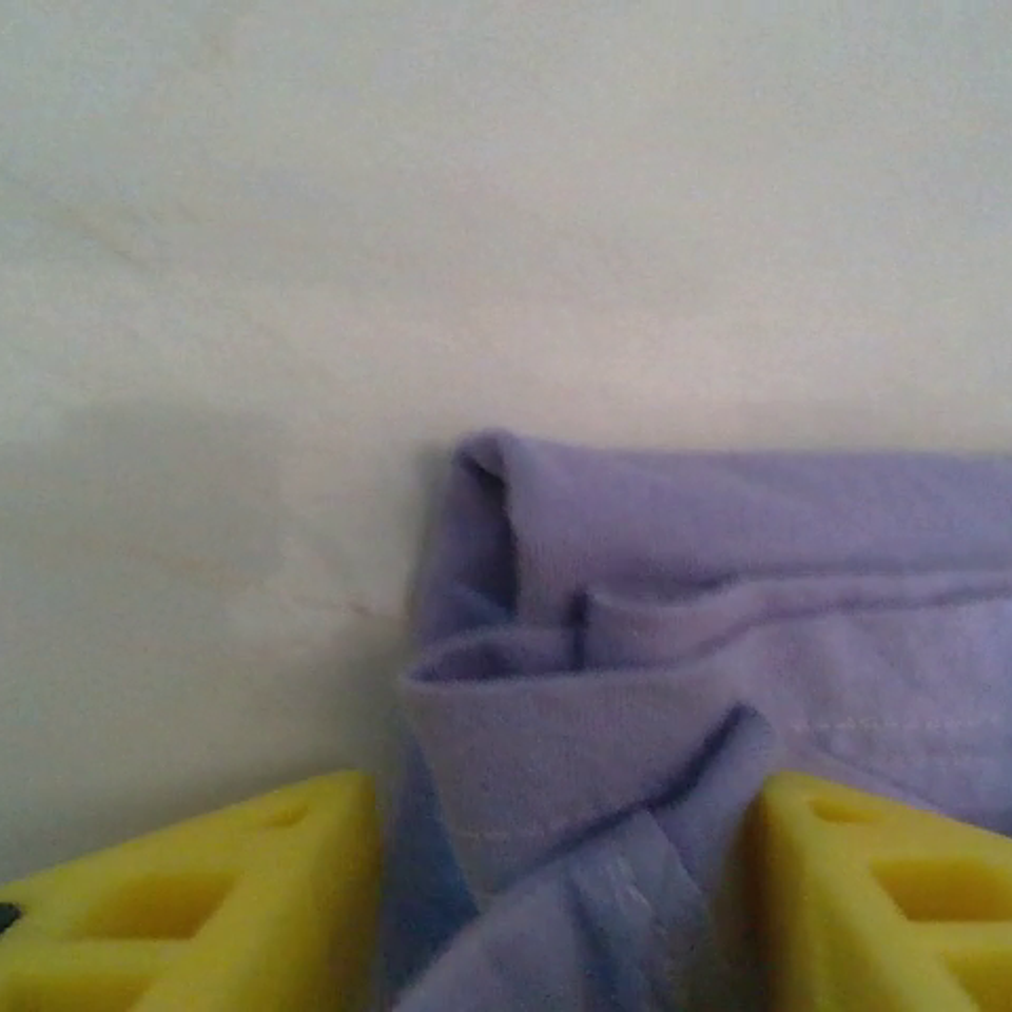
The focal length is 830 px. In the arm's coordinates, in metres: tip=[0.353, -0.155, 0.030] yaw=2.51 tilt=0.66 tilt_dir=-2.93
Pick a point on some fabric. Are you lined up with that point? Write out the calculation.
Fabric: pixel (563, 762)
Spot straight below the gripper: (559, 813)
Offset right in the picture ~ -0.004 m
Offset up in the picture ~ 0.009 m
Picture right, in the arm's axes = (cos(yaw), sin(yaw)) = (cos(2.51), sin(2.51)) = (-0.807, 0.590)
Picture up, in the arm's axes = (-sin(yaw), cos(yaw)) = (-0.590, -0.807)
Move = offset right * picture right + offset up * picture up = -0.004 * (-0.807, 0.590) + 0.009 * (-0.590, -0.807) = (-0.002, -0.010) m
New position = tip + move = (0.353, -0.155) + (-0.002, -0.010) = (0.351, -0.165) m
Length of the move = sqrt((-0.002)**2 + (-0.010)**2) = 0.010 m
Lined up (within 0.02 m)? 0.010 < 0.02, so yes
